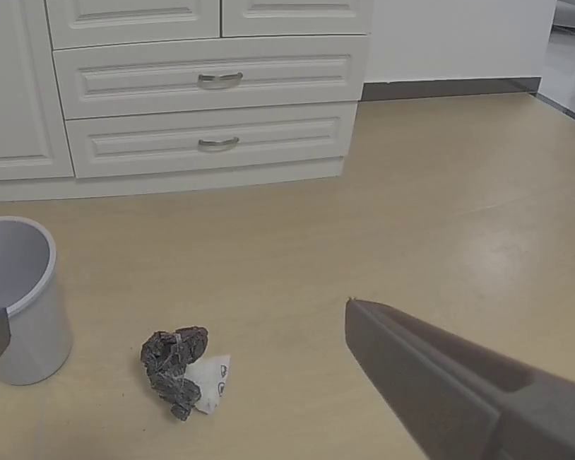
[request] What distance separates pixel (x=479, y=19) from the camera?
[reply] It's about 1.622 m away.
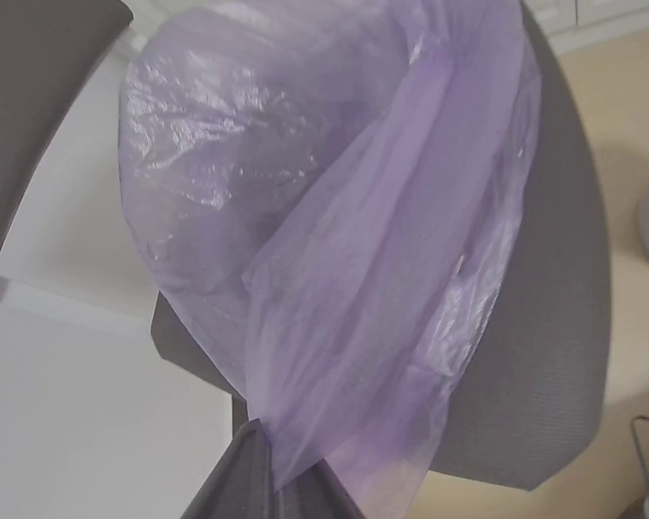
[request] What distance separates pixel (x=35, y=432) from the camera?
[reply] It's about 0.313 m away.
